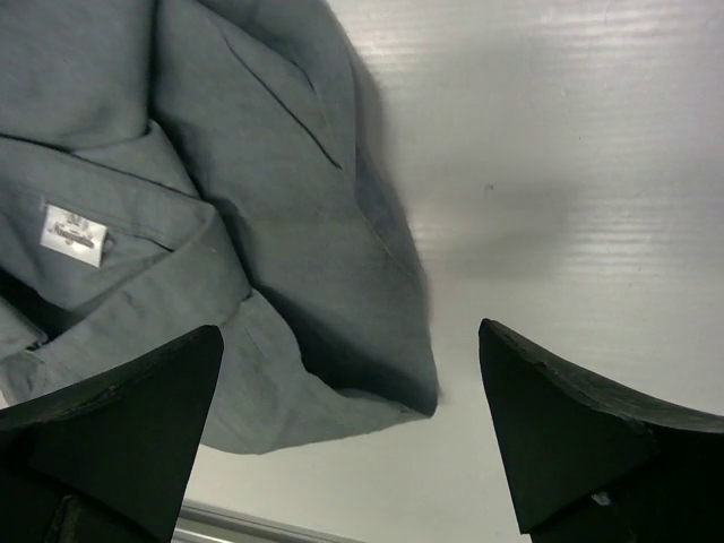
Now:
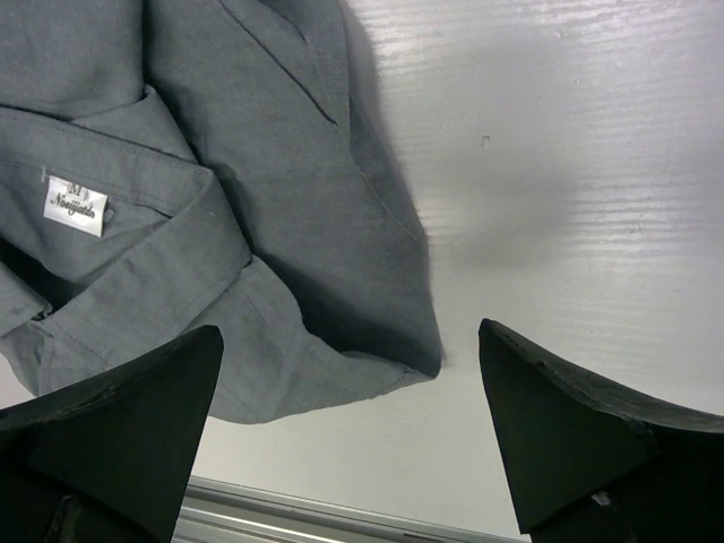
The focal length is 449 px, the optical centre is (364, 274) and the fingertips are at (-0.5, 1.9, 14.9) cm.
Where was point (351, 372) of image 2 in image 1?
[347, 409]
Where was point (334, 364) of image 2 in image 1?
[331, 402]
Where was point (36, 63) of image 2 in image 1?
[40, 98]
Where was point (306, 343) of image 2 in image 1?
[303, 381]
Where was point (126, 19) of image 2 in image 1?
[133, 58]
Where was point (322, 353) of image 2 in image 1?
[319, 391]
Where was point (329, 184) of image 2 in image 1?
[332, 224]
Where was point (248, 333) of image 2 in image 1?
[245, 366]
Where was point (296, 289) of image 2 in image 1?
[295, 324]
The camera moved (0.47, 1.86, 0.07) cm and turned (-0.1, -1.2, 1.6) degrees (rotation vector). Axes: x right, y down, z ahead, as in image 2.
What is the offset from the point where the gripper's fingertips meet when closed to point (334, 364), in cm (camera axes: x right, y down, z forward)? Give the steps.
In image 1: (331, 402)
Lens distortion: small
With the camera's turn undone = (331, 402) rotated by (0.1, 1.2, -1.6) degrees = (344, 402)
Parallax in y = 402 − 364 = 38 px
Pixels from centre = 402 − 274 = 128 px
Depth = (focal length × move down − pixels from centre × move ahead) ÷ parallax = (449 × 1.86 − 128 × 0.07) ÷ 38 = (835.14 − 8.96) ÷ 38 = 826.18 ÷ 38 = 21.7 cm
Right of the camera = (x − centre x) × depth ÷ focal length = (334 − 364) × 21.7 ÷ 449 = -1.4 cm
Down from the camera = (y − centre y) × depth ÷ focal length = (364 − 274) × 21.7 ÷ 449 = 4.3 cm
Offset = (right, down, depth) − fingertips = (-1.4, 4.3, 21.7) − (-0.5, 1.9, 14.9) = (-0.9, 2.4, 6.8) cm
Between the fingers? no
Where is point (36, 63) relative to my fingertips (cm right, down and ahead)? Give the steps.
In image 1: (40, 98)
Lens distortion: small
With the camera's turn undone = (40, 98) rotated by (0.1, 1.2, -1.6) degrees = (49, 109)
Parallax in y = 109 − 63 = 46 px
Pixels from centre = 109 − 274 = -165 px
Depth = (focal length × move down − pixels from centre × move ahead) ÷ parallax = (449 × 1.86 − (-165) × 0.07) ÷ 46 = (835.14 − (-11.55)) ÷ 46 = 846.69 ÷ 46 = 18.4 cm
Right of the camera ≈ -13.6 cm
Down from the camera ≈ -8.8 cm
Offset = (right, down, depth) − fingertips = (-13.6, -8.8, 18.4) − (-0.5, 1.9, 14.9) = (-13.1, -10.7, 3.5) cm
Between the fingers? no
